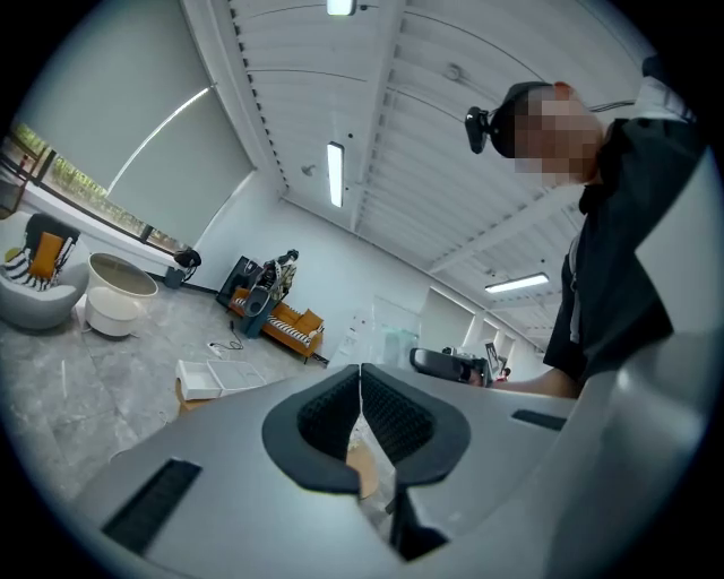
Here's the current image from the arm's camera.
Depth to the point at x=475, y=320, please.
(1) 2.0 m (2) 4.1 m (3) 1.0 m
(2) 4.1 m
Is the point at x=405, y=238 nearer the camera than the point at x=232, y=356, or is it the reverse?
(1) the point at x=232, y=356 (2) the point at x=405, y=238
(1) the point at x=232, y=356
Give the depth of the point at x=252, y=250 relative to the camera.
(1) 6.1 m (2) 3.6 m (3) 10.2 m (4) 17.0 m
(2) 3.6 m
What's the depth to the point at x=243, y=217?
(1) 0.4 m (2) 3.2 m (3) 0.8 m (4) 1.6 m
(2) 3.2 m
